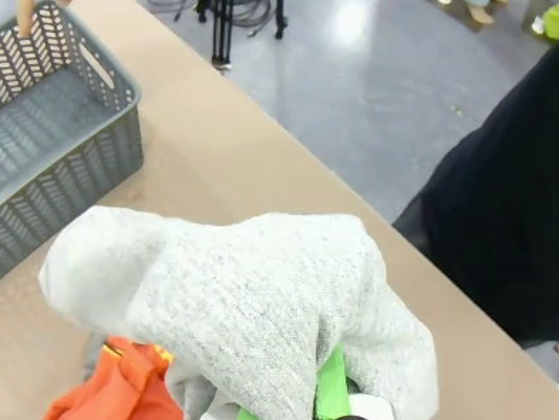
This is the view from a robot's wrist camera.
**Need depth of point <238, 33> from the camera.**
Maybe 1.851 metres.

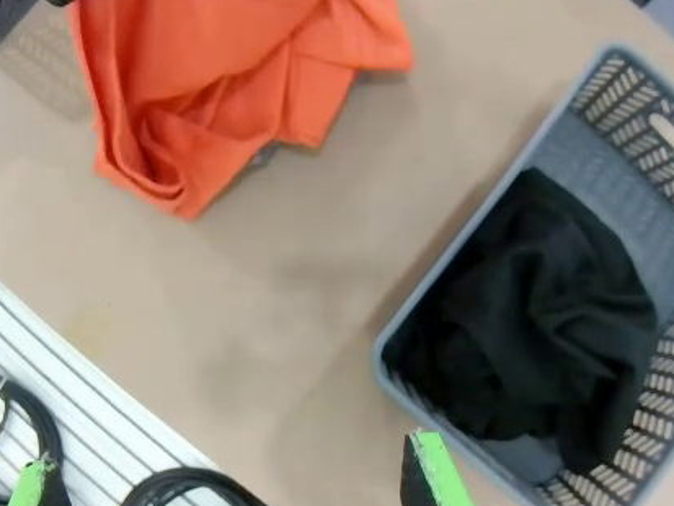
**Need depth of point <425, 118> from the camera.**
Maybe 0.501 metres.

